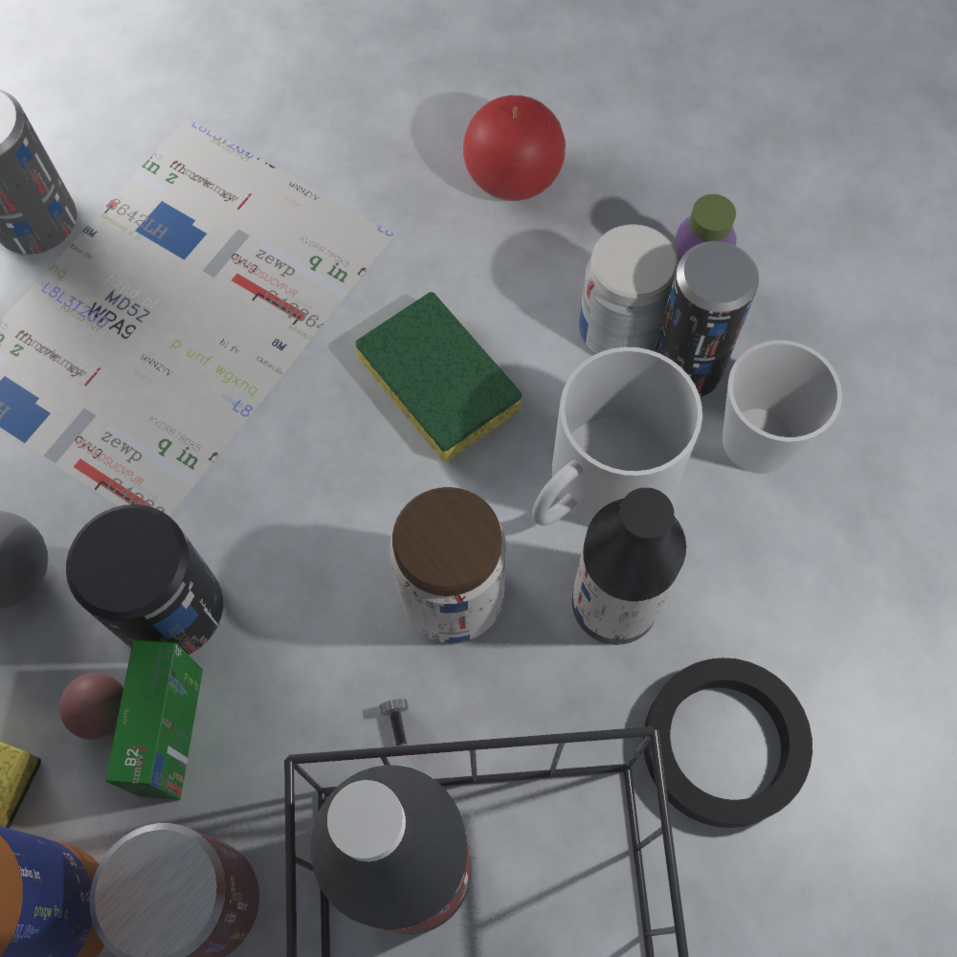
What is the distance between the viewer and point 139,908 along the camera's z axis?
631 mm

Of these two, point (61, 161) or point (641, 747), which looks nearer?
point (641, 747)

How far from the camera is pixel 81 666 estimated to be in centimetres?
79.3

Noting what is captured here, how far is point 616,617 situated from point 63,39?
69.3cm

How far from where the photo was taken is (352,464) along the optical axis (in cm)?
84.8

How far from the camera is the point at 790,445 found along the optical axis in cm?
77.2

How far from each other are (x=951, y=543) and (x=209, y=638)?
0.520 m

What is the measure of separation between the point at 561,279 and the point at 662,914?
0.464 metres

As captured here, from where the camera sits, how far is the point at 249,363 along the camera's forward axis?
0.880 meters

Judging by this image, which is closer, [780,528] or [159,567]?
[159,567]

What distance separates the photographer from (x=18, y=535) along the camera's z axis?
770 mm

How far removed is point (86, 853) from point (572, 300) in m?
0.518

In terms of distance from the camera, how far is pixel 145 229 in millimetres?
926

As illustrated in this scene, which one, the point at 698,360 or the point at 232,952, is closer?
the point at 232,952

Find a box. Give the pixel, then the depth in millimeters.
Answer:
(155, 721), 705 millimeters

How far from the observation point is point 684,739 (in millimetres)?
771

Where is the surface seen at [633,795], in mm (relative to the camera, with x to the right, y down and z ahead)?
(100, 204, 752)

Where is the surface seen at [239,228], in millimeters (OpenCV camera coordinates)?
(-189, -198, 925)
